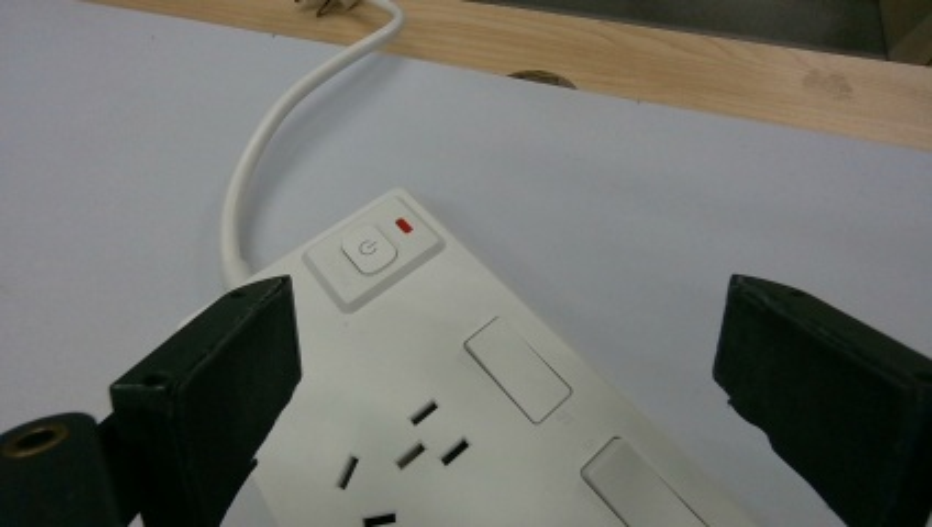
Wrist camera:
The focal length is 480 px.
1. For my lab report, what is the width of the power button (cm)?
1.2 cm
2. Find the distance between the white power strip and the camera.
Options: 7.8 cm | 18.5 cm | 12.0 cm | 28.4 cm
12.0 cm
